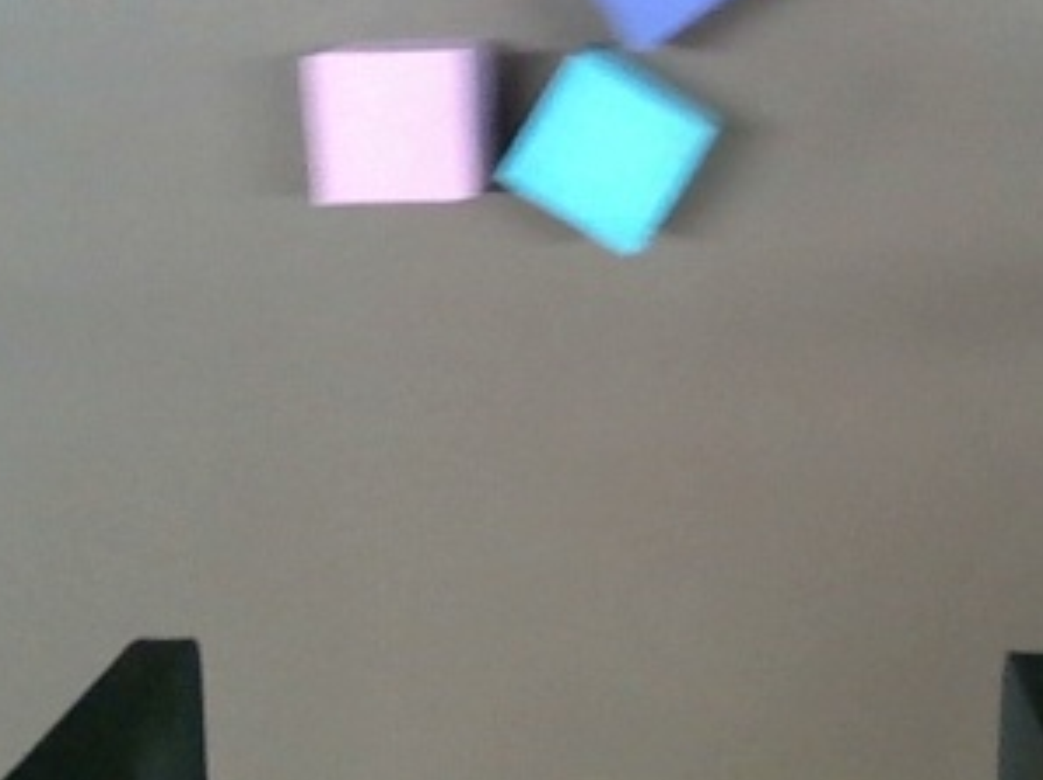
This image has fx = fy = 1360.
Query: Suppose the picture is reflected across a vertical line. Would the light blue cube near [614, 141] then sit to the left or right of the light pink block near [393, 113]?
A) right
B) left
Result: B
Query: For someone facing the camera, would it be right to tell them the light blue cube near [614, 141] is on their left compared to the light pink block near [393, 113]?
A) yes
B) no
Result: A
